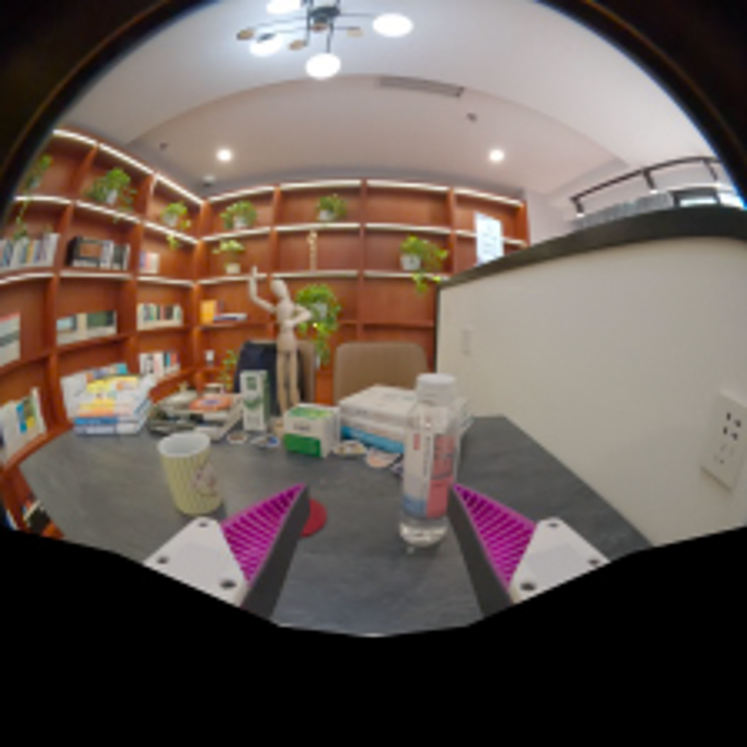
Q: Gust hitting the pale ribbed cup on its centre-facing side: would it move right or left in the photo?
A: left
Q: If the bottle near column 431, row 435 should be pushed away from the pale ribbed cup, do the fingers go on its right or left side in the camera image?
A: left
